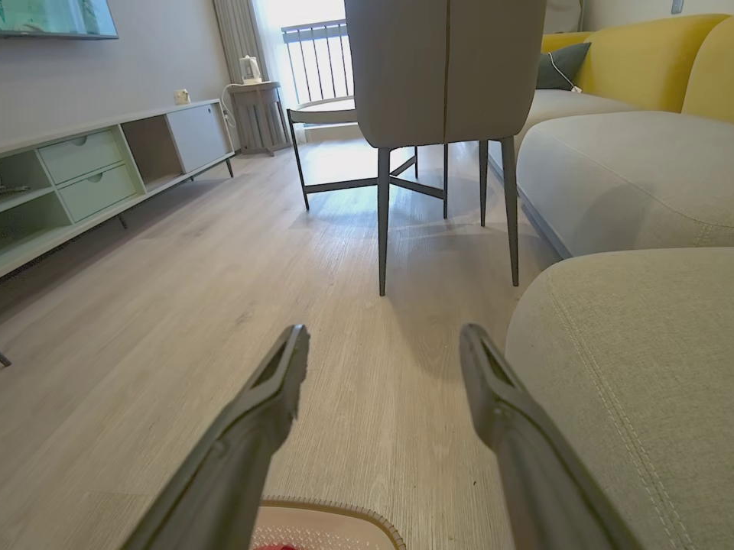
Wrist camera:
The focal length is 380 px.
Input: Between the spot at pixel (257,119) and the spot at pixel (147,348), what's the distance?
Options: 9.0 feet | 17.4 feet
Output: 9.0 feet
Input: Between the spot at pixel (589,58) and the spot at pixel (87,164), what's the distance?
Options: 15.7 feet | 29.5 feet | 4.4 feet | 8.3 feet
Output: 8.3 feet
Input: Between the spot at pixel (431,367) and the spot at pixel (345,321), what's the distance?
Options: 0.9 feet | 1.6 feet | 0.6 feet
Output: 0.9 feet
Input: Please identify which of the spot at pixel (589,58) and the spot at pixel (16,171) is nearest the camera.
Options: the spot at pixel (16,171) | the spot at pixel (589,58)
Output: the spot at pixel (16,171)
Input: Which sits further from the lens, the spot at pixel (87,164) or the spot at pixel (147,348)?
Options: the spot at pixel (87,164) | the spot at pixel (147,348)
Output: the spot at pixel (87,164)
